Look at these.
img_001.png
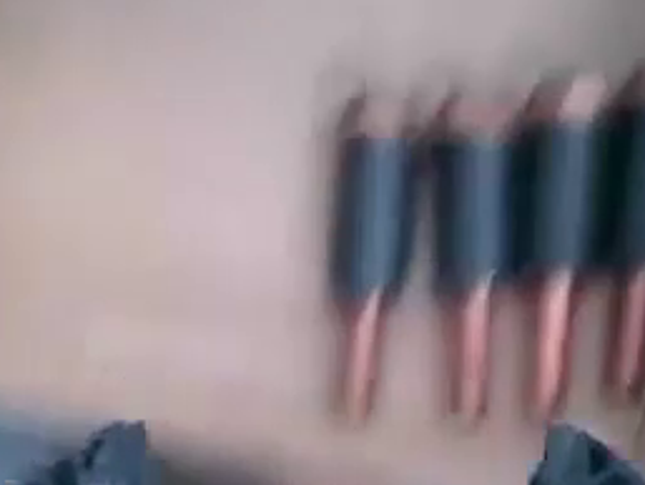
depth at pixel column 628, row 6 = 9.7 inches
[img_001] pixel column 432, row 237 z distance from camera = 9.9 inches
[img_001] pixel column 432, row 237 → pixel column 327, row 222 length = 0.9 inches
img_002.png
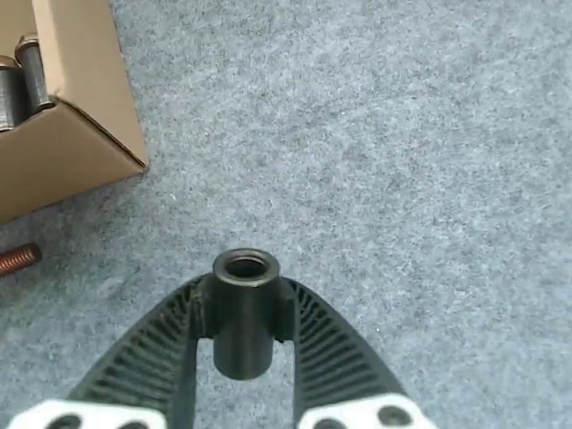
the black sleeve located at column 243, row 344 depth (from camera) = 4.6 inches
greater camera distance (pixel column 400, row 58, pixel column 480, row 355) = pixel column 400, row 58
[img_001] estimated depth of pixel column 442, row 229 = 9.7 inches
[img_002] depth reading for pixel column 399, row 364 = 6.0 inches
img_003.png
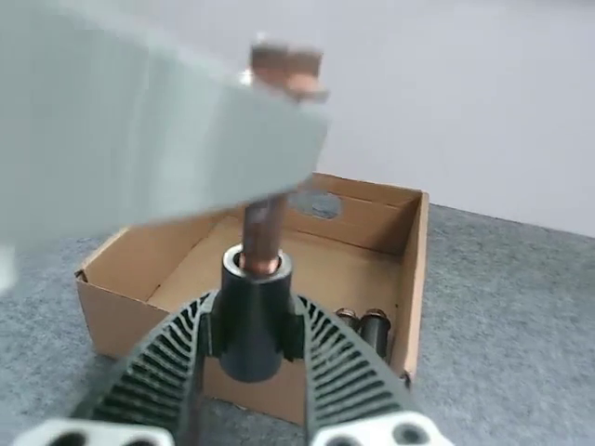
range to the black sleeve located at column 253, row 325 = 4.3 inches
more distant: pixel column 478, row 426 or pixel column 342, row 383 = pixel column 478, row 426
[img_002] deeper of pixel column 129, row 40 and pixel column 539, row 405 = pixel column 129, row 40
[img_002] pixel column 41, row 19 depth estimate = 5.2 inches
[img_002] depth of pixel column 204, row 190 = 6.9 inches
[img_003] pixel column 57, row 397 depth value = 9.7 inches
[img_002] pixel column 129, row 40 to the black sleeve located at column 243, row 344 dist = 6.4 inches
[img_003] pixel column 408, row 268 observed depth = 11.4 inches
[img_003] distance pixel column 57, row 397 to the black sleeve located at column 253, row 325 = 8.1 inches
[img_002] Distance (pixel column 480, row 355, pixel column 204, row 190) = 5.0 inches
